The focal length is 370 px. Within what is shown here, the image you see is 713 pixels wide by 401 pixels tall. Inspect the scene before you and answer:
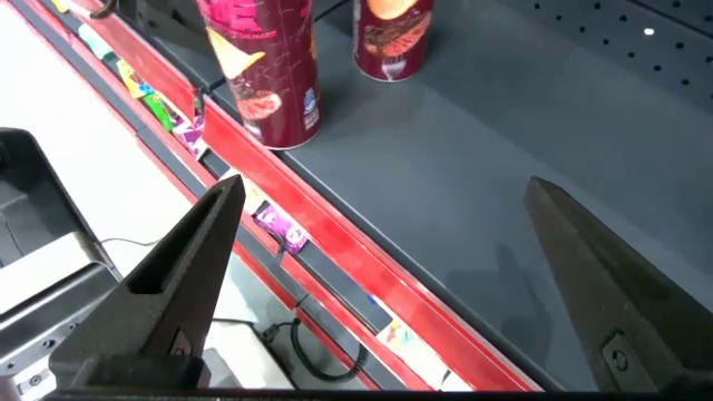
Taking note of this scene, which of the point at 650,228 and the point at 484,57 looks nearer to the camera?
the point at 650,228

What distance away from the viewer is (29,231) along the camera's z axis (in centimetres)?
45.2

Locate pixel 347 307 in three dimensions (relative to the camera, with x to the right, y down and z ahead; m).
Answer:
(-0.015, 0.188, 0.645)

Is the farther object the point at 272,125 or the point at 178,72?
the point at 178,72

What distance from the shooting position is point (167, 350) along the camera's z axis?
0.07 metres

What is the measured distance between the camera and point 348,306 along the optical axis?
0.64 metres

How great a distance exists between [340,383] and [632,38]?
980 mm

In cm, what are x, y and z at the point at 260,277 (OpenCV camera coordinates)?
(-27.1, 21.8, 104.1)

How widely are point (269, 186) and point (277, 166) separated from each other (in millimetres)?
22

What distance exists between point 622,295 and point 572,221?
0.079ft

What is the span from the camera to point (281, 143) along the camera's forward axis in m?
0.27

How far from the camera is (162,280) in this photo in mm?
82

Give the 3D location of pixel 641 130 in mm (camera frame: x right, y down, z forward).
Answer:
(241, -60, 307)

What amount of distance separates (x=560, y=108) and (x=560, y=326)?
0.19 metres

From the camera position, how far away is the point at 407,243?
252 millimetres

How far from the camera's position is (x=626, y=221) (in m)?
0.27

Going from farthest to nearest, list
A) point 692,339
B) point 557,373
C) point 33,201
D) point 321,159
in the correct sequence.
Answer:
point 33,201 > point 321,159 > point 557,373 > point 692,339

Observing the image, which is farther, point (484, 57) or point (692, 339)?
point (484, 57)

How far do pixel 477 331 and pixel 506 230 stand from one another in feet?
0.24

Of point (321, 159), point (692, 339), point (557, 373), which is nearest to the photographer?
point (692, 339)

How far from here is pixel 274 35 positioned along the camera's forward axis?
0.18 m

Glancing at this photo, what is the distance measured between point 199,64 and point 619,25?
378 millimetres

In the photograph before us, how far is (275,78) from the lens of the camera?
0.693ft
